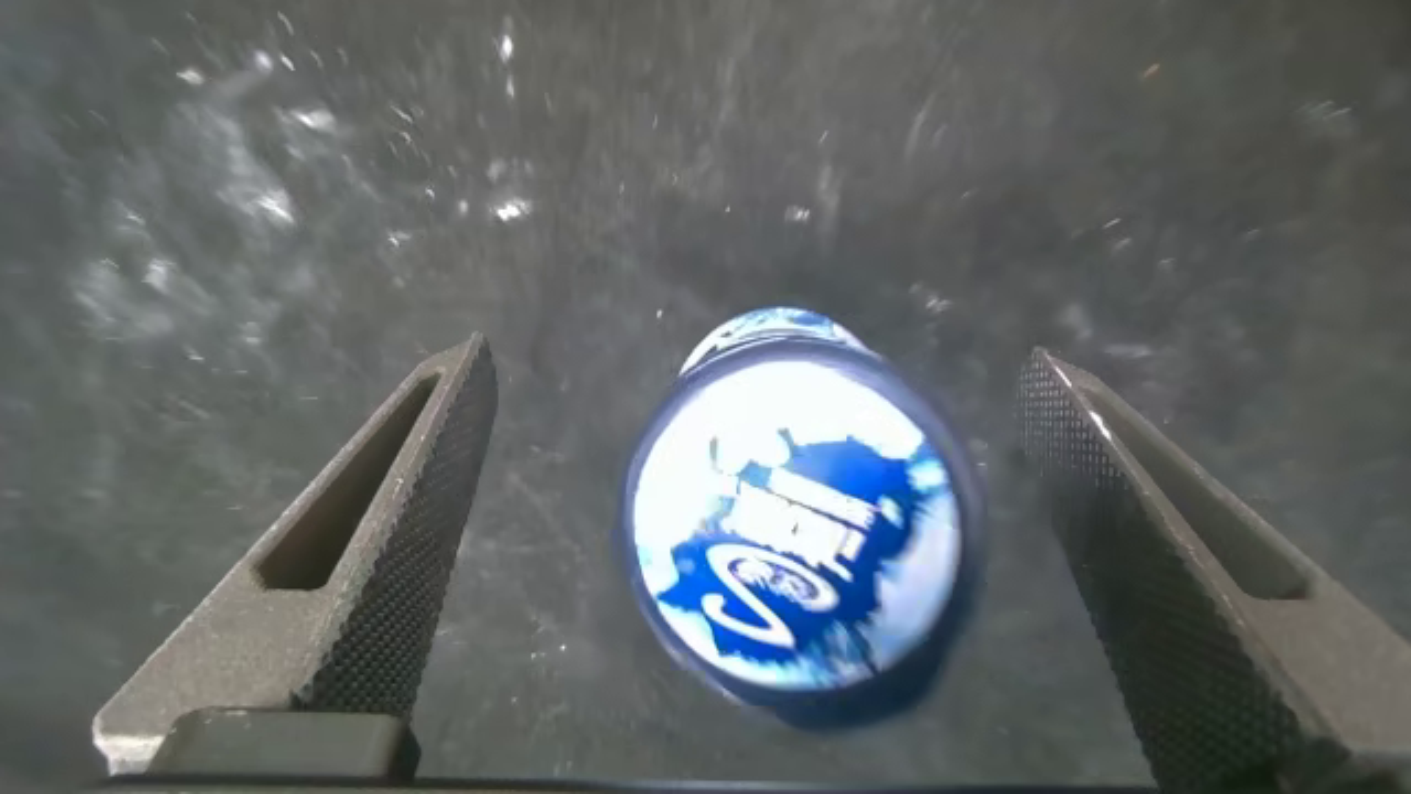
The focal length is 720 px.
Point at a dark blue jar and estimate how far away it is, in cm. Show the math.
Pixel: (801, 506)
Opposite edges: (649, 430), (962, 612)
Size in pixels = √((962 − 649)² + (612 − 430)²) = 362 px
True size ≈ 4.5 cm
Depth = focal length × true size / size in pixels = 720 × 4.5 / 362 = 9.0 cm
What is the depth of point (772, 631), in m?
0.09
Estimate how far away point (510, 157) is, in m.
0.16
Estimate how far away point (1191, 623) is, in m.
0.08
